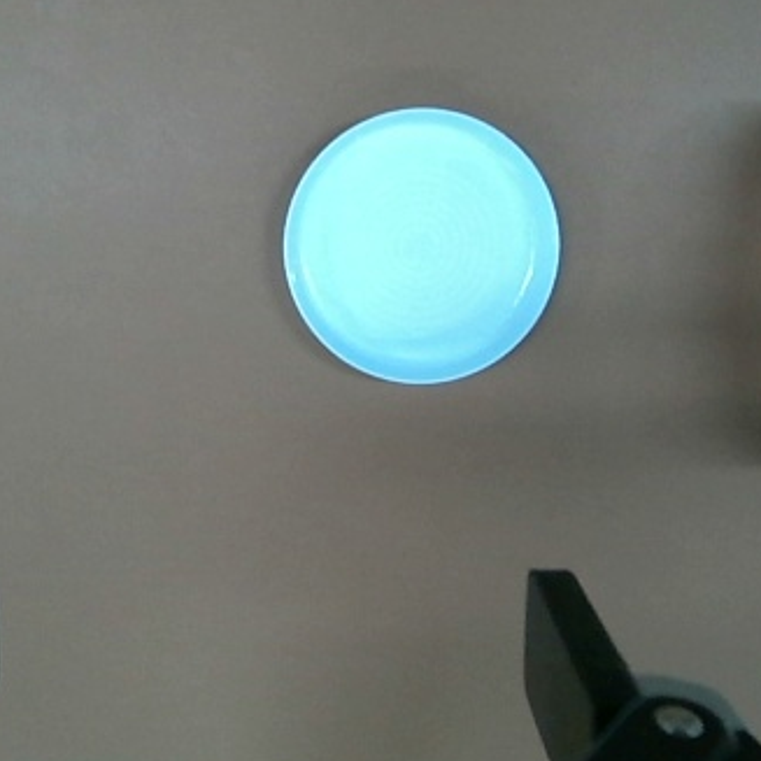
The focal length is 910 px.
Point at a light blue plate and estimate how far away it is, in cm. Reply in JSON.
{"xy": [424, 243], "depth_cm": 62.3}
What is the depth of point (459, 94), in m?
0.621
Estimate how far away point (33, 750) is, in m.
0.653
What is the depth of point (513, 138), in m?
0.624
